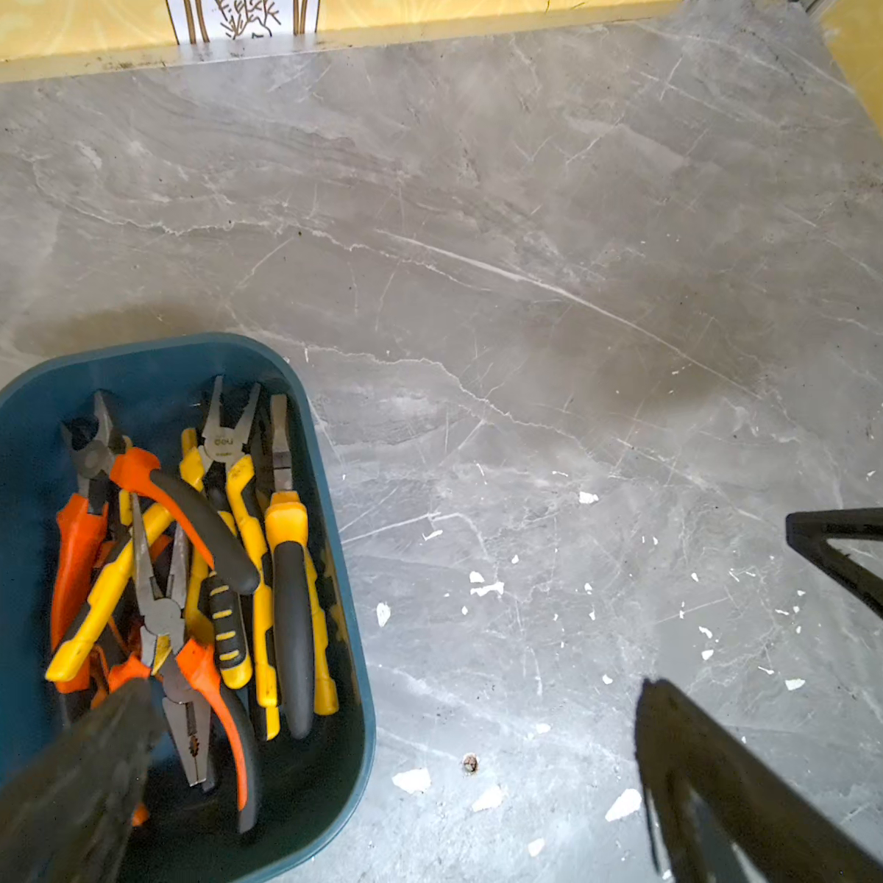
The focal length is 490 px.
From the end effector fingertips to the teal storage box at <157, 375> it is 9.7 inches.
